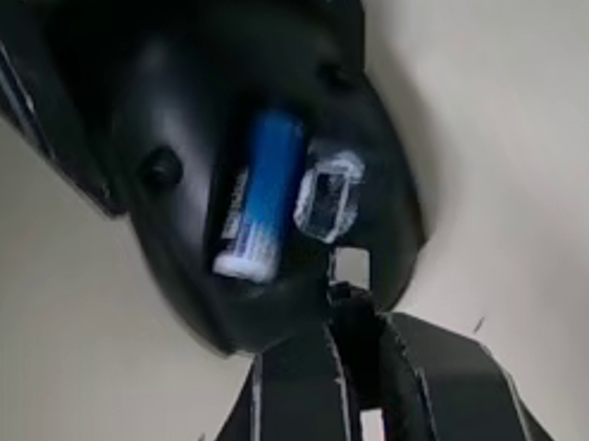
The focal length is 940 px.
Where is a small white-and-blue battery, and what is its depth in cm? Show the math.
Position in the image: (258, 194)
Edge pixels: (241, 280), (289, 113)
Size in pixels = √((289 − 241)² + (280 − 113)²) = 174 px
Real size ≈ 3.4 cm
Distance = focal length × real size / size in pixels = 940 × 3.4 / 174 = 18.4 cm
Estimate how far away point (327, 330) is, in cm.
9.0
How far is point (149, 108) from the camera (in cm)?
18.7
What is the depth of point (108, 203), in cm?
19.2
